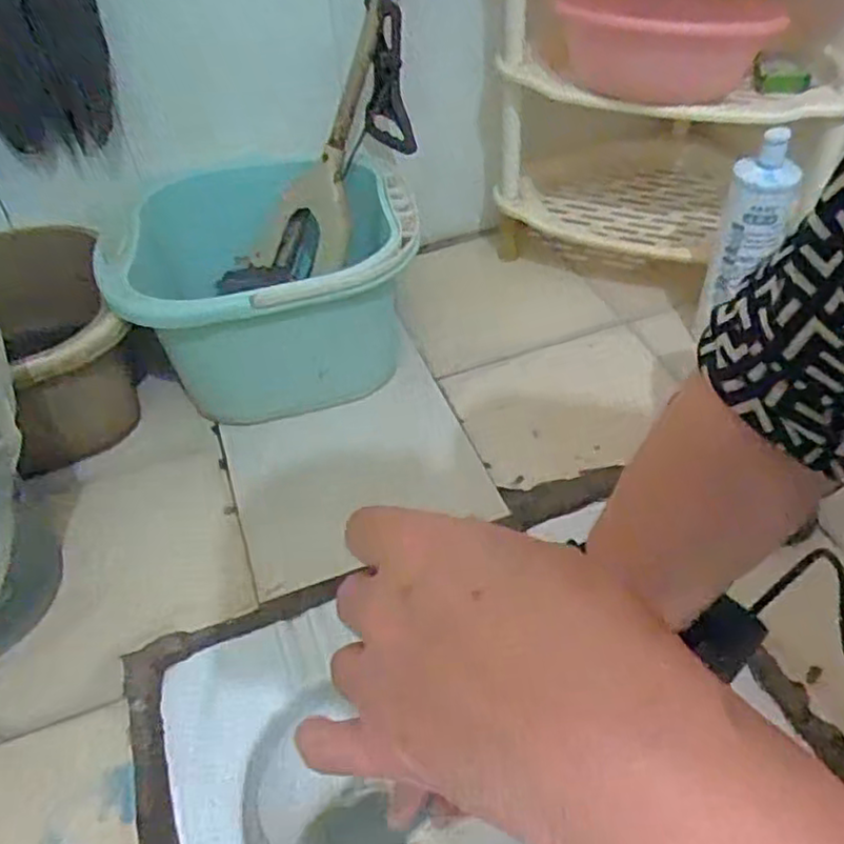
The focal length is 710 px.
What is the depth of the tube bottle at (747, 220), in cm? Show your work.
Edges: (786, 127), (697, 338)
Actual size: about 28.9 cm
Apparent size = sqrt((786 - 697)^2 + (338 - 127)^2) = 229 px
Distance = focal length * actual size / apparent size = 710 * 28.9 / 229 = 89.6 cm
